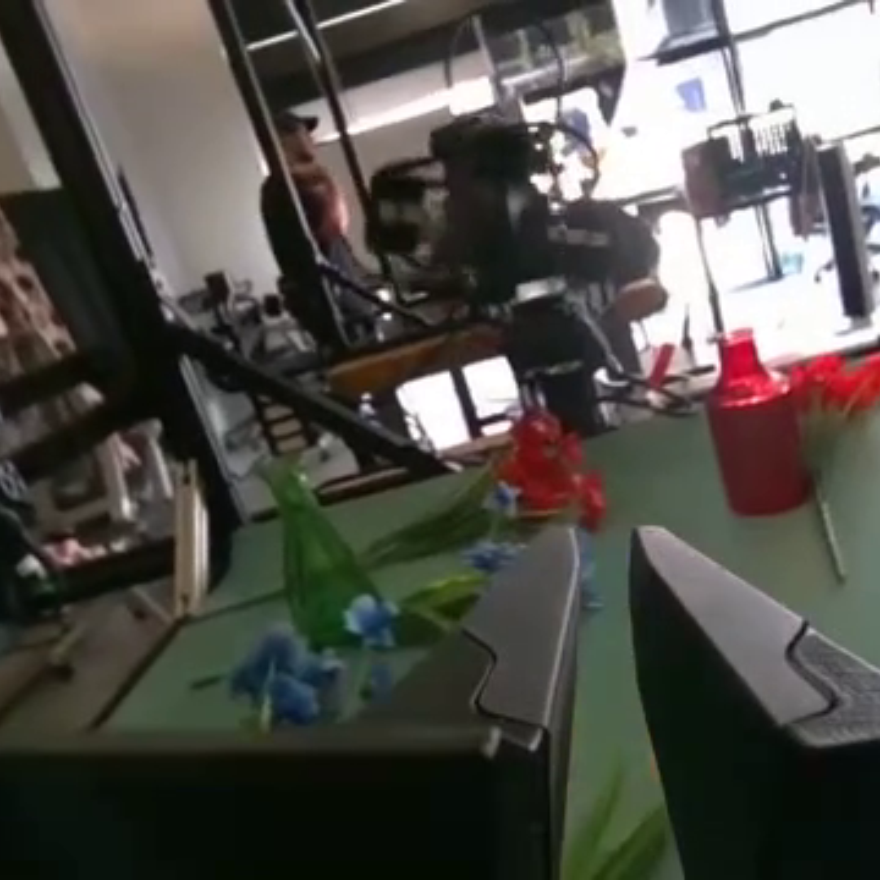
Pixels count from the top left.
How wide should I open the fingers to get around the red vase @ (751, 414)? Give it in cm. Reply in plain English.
5.8 centimeters, roughly.
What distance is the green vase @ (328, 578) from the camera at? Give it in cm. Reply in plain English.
Approximately 54.8 centimeters.
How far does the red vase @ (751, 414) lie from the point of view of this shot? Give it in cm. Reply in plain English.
53.8 centimeters, roughly.
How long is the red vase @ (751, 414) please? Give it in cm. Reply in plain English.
It's 12.8 centimeters long.
